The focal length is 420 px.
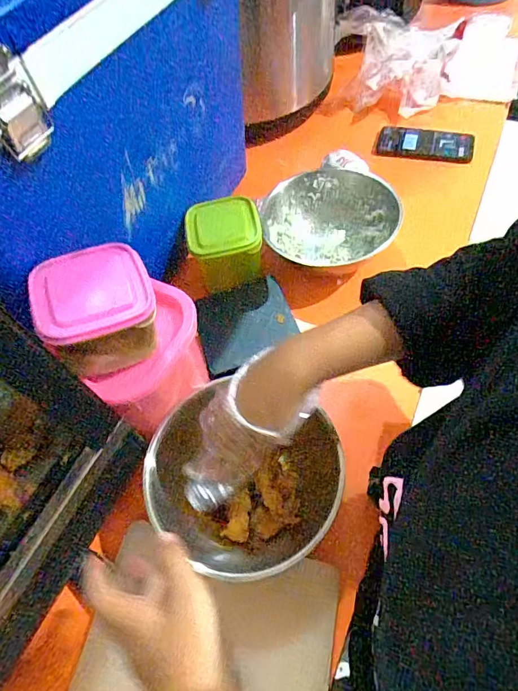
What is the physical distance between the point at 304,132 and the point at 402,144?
218mm

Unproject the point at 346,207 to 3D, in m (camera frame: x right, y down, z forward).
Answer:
(0.140, -0.222, 0.672)

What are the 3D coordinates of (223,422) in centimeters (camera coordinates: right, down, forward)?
(-3.2, 6.8, 37.0)

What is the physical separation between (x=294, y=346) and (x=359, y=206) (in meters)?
0.388

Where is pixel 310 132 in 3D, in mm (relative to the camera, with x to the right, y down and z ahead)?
(109, -452, 890)

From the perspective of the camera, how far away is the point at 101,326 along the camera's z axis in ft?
1.139

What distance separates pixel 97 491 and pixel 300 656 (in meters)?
0.257

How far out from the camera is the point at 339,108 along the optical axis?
0.845 m

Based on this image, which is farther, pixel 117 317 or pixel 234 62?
pixel 234 62

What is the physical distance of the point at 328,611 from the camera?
0.415m

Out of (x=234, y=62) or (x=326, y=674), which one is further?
(x=234, y=62)

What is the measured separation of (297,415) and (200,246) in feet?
0.971

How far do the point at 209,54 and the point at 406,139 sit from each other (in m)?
0.422

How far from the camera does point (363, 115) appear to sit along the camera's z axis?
2.805 feet

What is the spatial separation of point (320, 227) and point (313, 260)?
6.6cm

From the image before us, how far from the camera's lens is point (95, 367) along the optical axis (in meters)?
0.384

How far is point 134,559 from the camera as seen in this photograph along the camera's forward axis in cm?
45.0

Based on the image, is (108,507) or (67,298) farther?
(108,507)

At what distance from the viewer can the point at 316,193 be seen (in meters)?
0.676

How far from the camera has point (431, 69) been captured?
32.30 inches

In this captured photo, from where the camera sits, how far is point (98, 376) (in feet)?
1.288

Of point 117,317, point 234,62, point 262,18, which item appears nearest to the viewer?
point 117,317

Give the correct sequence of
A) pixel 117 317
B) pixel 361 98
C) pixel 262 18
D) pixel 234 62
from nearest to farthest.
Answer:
pixel 117 317 → pixel 234 62 → pixel 262 18 → pixel 361 98
